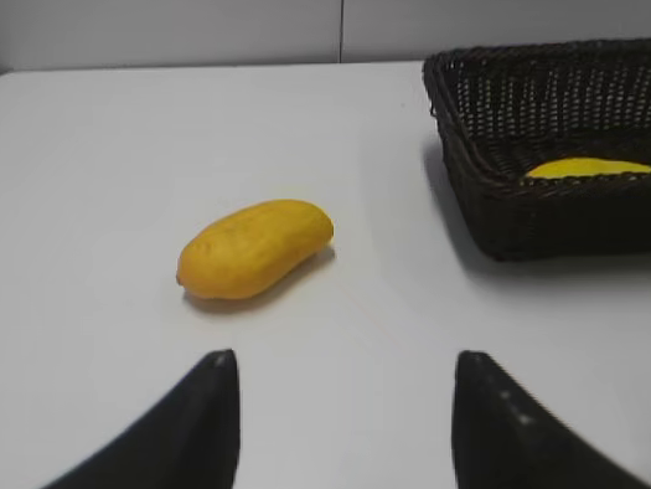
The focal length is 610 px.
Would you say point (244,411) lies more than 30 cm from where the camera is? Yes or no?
Yes
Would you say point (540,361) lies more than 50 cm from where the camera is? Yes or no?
No
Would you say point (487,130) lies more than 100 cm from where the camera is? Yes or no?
No
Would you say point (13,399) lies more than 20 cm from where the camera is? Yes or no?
Yes
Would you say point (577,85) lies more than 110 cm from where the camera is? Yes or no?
No
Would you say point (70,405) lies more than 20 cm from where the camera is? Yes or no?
Yes
